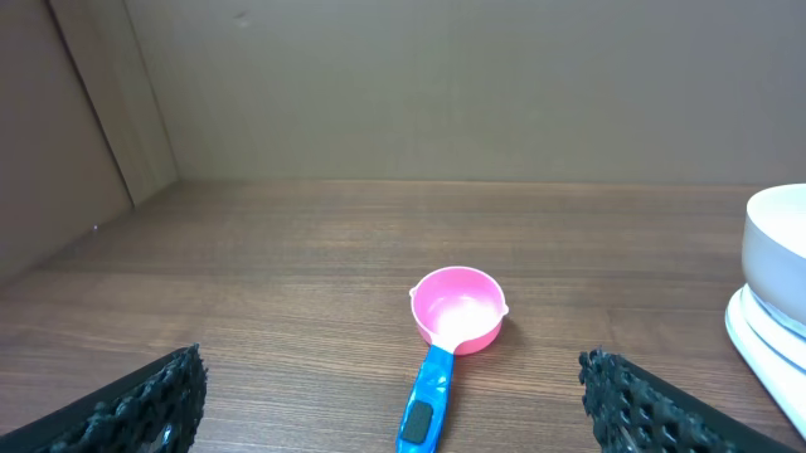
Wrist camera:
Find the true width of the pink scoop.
approx. 7.2 cm

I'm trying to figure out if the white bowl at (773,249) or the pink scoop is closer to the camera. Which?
the white bowl

